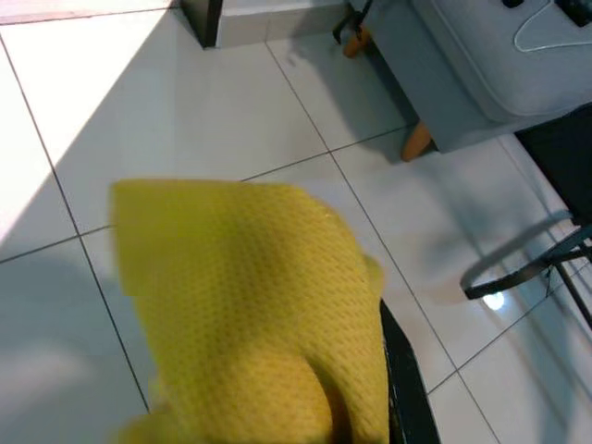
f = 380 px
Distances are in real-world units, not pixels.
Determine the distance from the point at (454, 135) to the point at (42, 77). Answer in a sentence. Measured point to point, the point at (454, 135) and the point at (42, 77) are 85.5 centimeters apart.
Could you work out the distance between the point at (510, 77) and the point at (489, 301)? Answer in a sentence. distance from the point at (510, 77) to the point at (489, 301) is roughly 52.6 centimeters
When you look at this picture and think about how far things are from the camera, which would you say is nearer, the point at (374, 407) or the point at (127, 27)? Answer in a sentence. Comparing how far the point at (374, 407) and the point at (127, 27) are from the camera, the nearer is the point at (374, 407).
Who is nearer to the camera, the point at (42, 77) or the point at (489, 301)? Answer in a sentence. Weighing the point at (42, 77) against the point at (489, 301) for camera distance, the nearer is the point at (42, 77).
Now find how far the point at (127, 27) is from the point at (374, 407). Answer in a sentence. The real-world distance between the point at (374, 407) and the point at (127, 27) is approximately 102.1 centimeters.
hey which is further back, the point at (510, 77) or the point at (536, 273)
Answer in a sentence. Of the point at (510, 77) and the point at (536, 273), the more distant from the viewpoint is the point at (536, 273).
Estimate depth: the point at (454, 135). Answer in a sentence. The depth of the point at (454, 135) is 78.0 centimeters.
